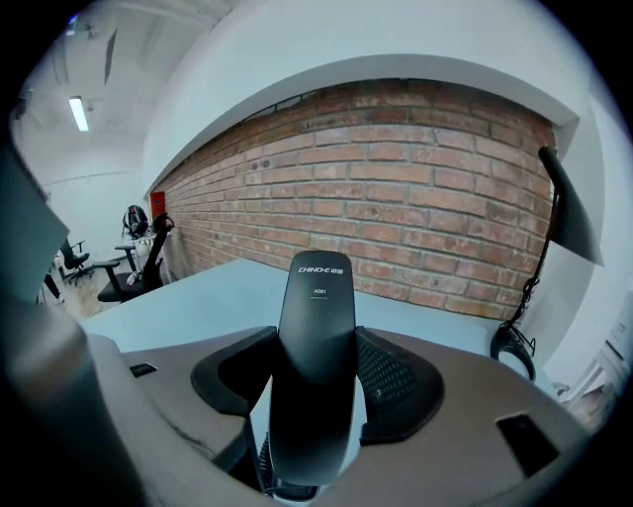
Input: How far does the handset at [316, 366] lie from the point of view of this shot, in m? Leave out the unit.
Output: 0.074
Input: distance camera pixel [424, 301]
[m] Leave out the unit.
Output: 0.406
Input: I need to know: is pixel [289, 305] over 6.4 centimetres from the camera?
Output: Yes.
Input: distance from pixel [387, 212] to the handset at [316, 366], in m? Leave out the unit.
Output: 0.429
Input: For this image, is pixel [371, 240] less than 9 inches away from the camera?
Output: No.
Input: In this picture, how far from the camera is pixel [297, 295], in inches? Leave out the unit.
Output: 3.8
